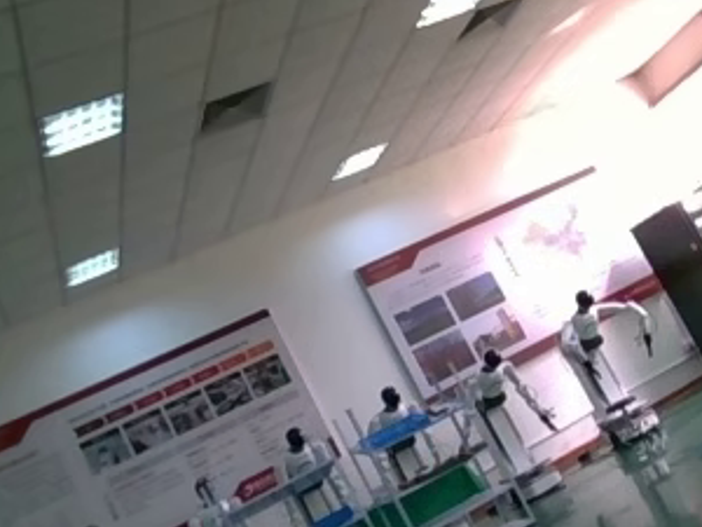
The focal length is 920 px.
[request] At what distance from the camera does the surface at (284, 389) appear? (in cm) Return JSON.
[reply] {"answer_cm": 837.6}
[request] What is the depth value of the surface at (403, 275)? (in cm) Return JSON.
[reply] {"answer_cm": 900.2}
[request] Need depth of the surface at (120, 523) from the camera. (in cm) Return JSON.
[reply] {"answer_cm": 763.1}
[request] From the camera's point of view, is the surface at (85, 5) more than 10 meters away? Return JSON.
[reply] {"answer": false}
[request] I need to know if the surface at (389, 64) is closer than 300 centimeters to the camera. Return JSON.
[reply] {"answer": false}
